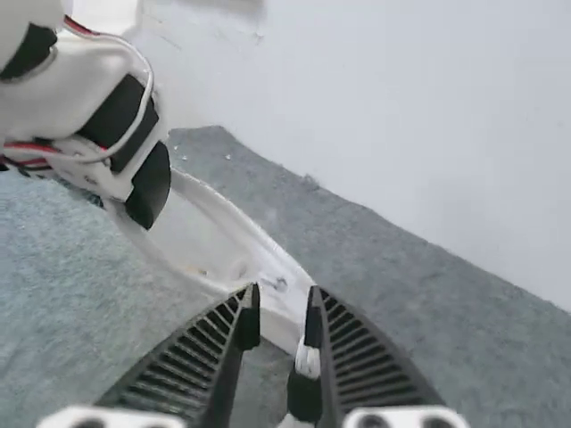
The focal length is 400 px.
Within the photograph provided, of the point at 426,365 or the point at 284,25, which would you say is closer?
the point at 426,365

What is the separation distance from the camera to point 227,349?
9.4 cm

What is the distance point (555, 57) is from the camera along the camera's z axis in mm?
383

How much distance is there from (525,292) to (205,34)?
627mm

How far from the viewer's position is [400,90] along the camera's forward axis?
0.50m

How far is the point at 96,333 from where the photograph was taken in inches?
13.70

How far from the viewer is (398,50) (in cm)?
48.4

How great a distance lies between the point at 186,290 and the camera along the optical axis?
0.40m

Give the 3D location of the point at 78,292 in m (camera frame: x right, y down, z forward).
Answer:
(-0.206, 0.074, 0.386)

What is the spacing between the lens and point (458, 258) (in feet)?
1.65

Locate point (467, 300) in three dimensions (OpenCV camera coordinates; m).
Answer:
(0.188, 0.094, 0.439)

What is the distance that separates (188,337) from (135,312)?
30.7 cm

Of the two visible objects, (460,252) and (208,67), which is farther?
(208,67)

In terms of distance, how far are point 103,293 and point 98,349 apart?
65 mm

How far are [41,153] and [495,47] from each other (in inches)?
16.74

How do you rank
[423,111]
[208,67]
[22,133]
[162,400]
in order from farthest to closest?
[208,67], [423,111], [22,133], [162,400]

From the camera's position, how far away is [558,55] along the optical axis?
38.1 centimetres

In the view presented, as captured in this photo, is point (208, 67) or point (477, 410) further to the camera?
point (208, 67)

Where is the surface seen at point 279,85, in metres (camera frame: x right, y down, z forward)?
(-0.022, -0.201, 0.626)

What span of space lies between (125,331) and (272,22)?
18.51 inches

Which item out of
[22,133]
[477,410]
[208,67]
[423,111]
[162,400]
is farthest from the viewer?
[208,67]

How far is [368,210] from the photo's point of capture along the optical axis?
1.873 feet

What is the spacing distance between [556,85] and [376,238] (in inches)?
9.77
